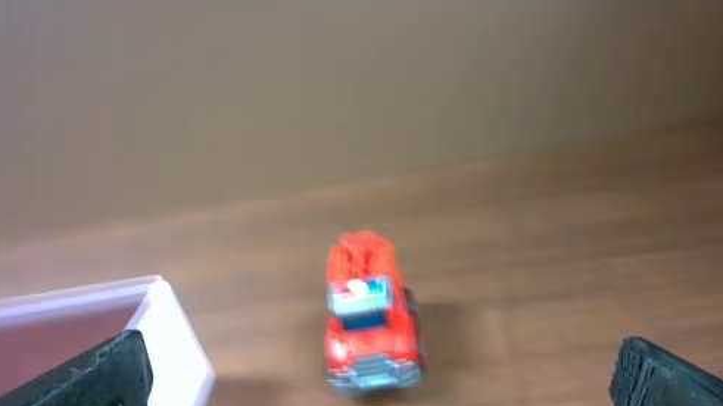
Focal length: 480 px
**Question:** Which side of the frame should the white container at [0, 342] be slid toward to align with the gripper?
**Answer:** Right.

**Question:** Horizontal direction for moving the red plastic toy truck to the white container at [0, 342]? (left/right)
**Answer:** Left.

